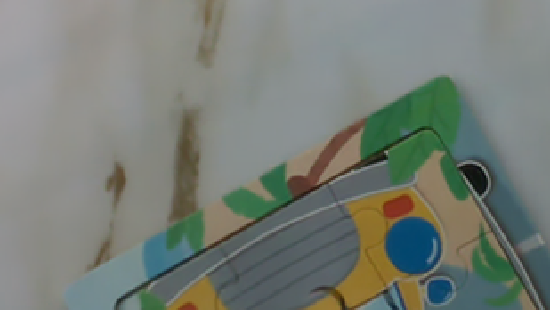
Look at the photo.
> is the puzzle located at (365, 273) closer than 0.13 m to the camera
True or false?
false
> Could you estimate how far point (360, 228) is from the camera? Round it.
0.26 m
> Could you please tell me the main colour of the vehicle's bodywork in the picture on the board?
Yellow
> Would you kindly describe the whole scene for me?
A colourful illustrated board, which looks like a children's jigsaw puzzle, lies at an angle on a pale surface with brown streaks. Its picture shows the front of a yellow vehicle with a grey grille and blue headlights, surrounded by green leaves. The board runs out of view at the bottom of the photo, and the image is slightly blurry.
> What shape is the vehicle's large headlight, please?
The large headlight is round.
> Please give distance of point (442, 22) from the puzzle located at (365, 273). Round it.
0.09 m
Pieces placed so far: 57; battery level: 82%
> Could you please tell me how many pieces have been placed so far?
57 pieces
